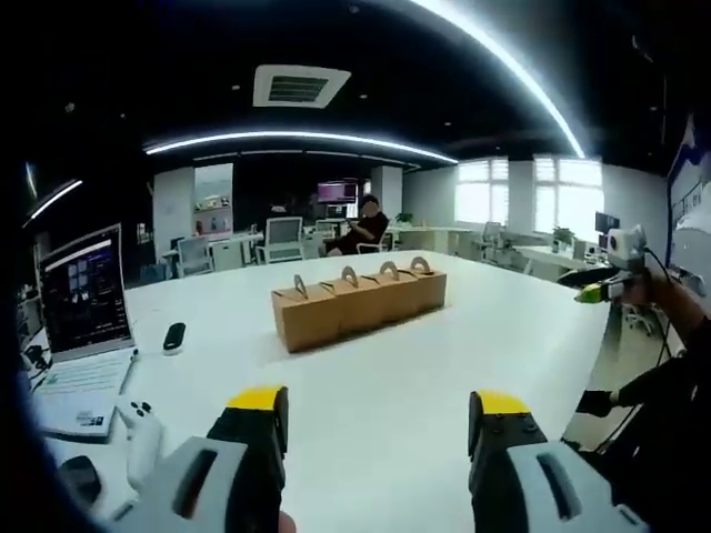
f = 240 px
**From this vantage point, how far off is the spot at (294, 254) in feet?**
8.9 feet

**Compute the depth of the spot at (346, 440) in camera coordinates. [feet]**
0.7 feet

**i need the depth for the spot at (349, 189)
[feet]**
10.6 feet

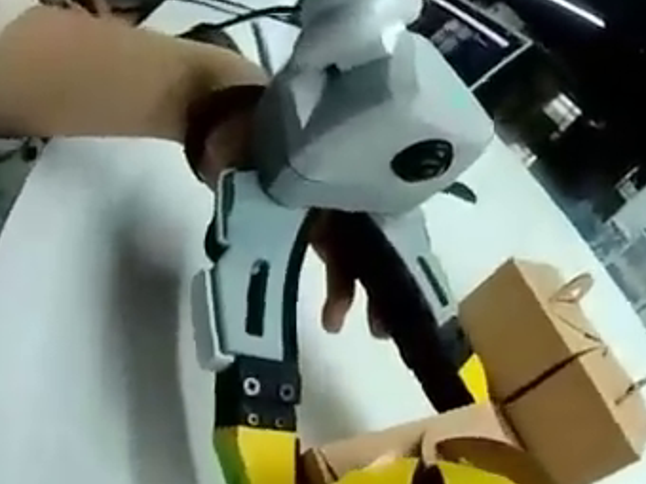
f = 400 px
**From this vantage point, how far off is the spot at (612, 424) in feet?**
0.7 feet

**Compute the depth of the spot at (635, 215) in camera coordinates. [feet]**
12.9 feet

**i need the depth for the spot at (639, 215)
[feet]**
12.8 feet

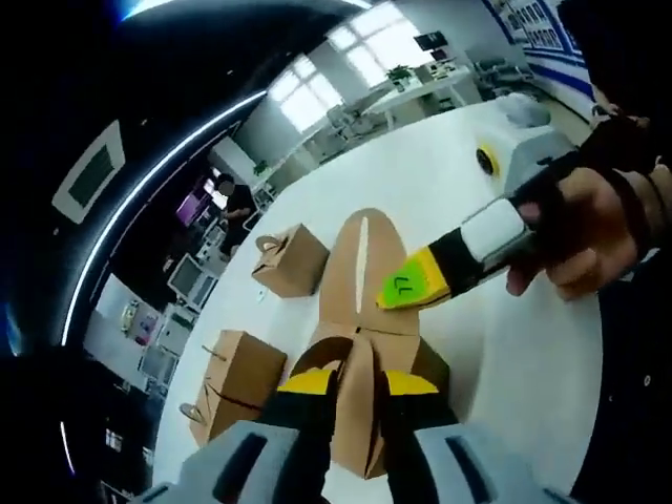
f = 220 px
**From this vantage point, how far off is the spot at (237, 353) in feet?**
0.8 feet

**Compute the depth of the spot at (418, 229) in camera coordinates. [feet]**
1.0 feet

**i need the depth for the spot at (166, 330)
[feet]**
6.7 feet

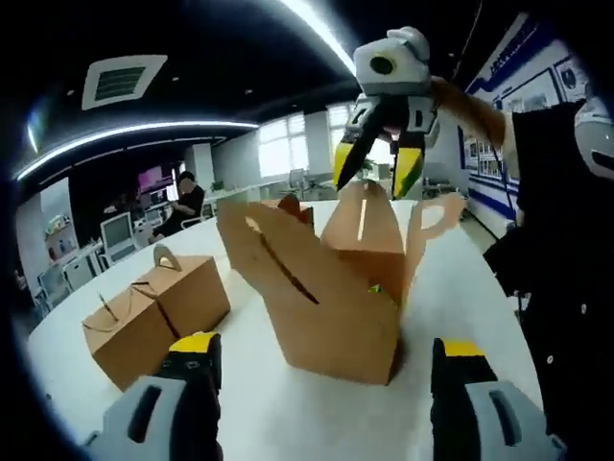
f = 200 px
**From this vantage point, how far off is the spot at (207, 264) in feet?**
0.7 feet

**Compute the depth of the spot at (344, 348) in camera coordinates. [feet]**
0.4 feet

**i need the depth for the spot at (377, 156)
[feet]**
13.6 feet

